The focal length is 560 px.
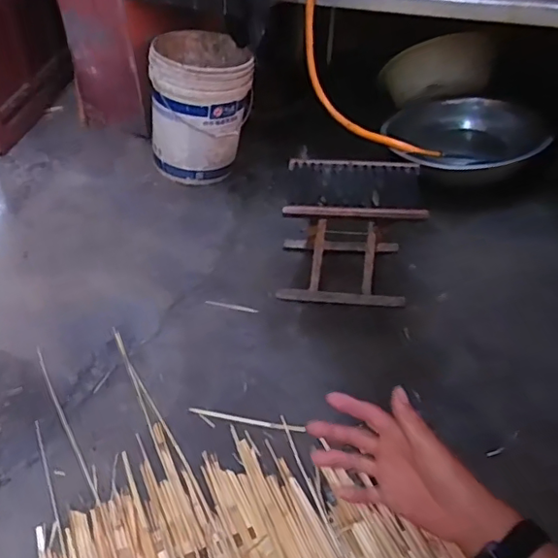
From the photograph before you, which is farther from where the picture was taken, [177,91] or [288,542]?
[177,91]

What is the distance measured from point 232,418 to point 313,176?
0.684 metres

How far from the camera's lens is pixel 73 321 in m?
1.294

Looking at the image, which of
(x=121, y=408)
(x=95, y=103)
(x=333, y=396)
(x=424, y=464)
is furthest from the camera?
(x=95, y=103)

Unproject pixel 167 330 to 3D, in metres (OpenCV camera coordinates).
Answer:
(-0.284, 0.129, 1.376)

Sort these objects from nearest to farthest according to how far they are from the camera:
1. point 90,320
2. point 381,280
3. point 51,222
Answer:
1. point 90,320
2. point 51,222
3. point 381,280

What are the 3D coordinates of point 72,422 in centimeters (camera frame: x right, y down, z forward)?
(-42.8, 29.6, 110.9)

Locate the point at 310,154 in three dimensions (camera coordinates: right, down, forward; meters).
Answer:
(0.125, -0.536, 2.415)

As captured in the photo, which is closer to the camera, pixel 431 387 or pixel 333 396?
pixel 333 396

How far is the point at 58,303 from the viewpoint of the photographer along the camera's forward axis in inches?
51.43

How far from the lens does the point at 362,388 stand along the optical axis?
1.218m

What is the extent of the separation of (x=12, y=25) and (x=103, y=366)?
1355mm

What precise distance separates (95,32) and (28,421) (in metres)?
1.380

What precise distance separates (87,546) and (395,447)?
0.630 meters

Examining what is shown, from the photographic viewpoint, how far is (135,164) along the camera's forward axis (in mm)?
1879

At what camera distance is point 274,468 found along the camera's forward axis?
3.453 feet

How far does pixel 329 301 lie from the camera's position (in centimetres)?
141.1

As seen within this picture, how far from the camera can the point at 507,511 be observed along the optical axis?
49.0 cm

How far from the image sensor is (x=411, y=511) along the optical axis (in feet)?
1.787

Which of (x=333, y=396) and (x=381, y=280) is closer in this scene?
(x=333, y=396)

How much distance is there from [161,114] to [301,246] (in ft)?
2.060

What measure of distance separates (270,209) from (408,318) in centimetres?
70.2

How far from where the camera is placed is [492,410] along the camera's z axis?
3.864ft
